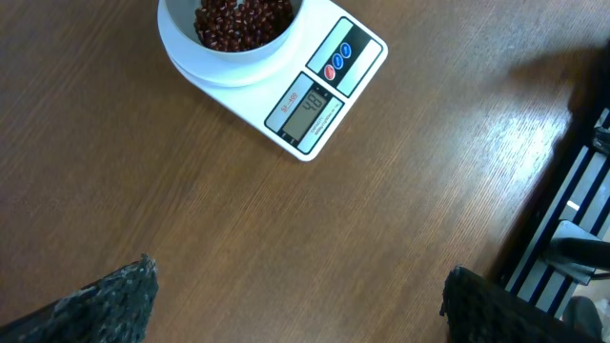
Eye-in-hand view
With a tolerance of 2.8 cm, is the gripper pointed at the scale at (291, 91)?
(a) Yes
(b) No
a
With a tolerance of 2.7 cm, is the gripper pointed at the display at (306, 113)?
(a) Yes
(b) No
a
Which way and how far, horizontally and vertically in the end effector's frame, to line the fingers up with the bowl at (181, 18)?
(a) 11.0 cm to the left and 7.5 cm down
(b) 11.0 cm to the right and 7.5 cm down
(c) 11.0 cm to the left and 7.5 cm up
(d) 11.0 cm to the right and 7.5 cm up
c
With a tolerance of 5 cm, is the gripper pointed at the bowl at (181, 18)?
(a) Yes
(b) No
b
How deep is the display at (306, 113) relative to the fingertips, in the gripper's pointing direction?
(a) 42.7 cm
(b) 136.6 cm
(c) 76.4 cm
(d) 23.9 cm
d
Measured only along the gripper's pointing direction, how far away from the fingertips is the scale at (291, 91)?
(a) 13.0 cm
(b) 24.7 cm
b
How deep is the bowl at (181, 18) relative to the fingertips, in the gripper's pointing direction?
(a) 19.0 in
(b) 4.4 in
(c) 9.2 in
c
